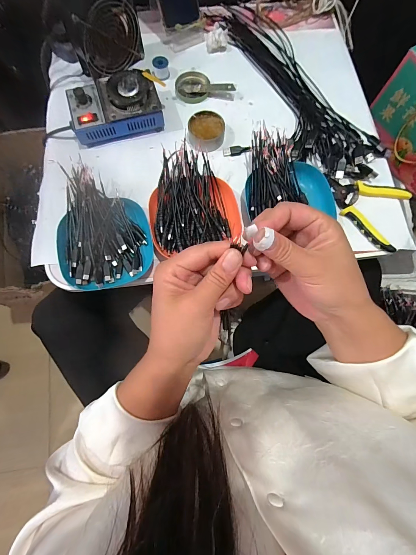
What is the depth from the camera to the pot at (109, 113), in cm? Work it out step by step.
Opposite edges: (70, 125), (161, 104)
Actual span across the view ≈ 16.2 cm
Apparent span = √((161 − 70)² + (125 − 104)²) = 93 px
Focal length ≈ 270 px
Distance = focal length × actual span / apparent span = 270 × 16.2 / 93 = 47.0 cm
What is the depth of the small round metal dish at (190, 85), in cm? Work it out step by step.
Opposite edges: (174, 83), (210, 83)
Actual span across the view ≈ 6.8 cm
Apparent span = 210 − 174 = 36 px
Distance = focal length × actual span / apparent span = 270 × 6.8 / 36 = 51.0 cm
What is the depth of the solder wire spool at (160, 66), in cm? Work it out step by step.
Opposite edges: (159, 55), (162, 80)
Actual span across the view ≈ 4.8 cm
Apparent span = √((162 − 159)² + (80 − 55)²) = 25 px
Distance = focal length × actual span / apparent span = 270 × 4.8 / 25 = 51.8 cm
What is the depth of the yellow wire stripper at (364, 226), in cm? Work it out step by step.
Opposite edges: (327, 176), (405, 200)
Actual span across the view ≈ 13.8 cm
Apparent span = √((405 − 327)² + (200 − 176)²) = 82 px
Distance = focal length × actual span / apparent span = 270 × 13.8 / 82 = 45.4 cm
